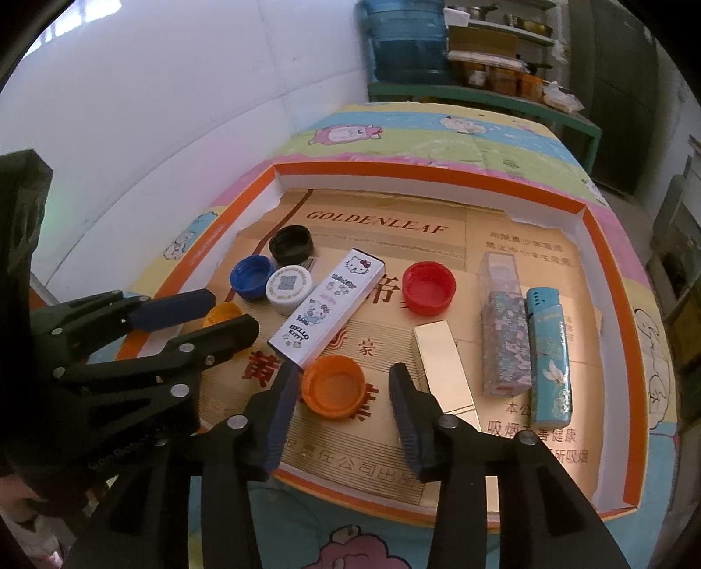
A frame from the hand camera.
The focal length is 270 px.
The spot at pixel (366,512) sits 6.9 centimetres from the camera.
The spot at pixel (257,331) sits 14.2 centimetres from the camera.
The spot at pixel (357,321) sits 15.1 centimetres from the camera.
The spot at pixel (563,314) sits 13.1 centimetres from the camera.
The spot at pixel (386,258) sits 17.7 centimetres from the camera.
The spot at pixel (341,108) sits 52.0 centimetres from the camera.
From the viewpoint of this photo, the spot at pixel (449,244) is 18.0 centimetres away.
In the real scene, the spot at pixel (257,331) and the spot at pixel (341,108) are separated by 60.1 centimetres, point to point.
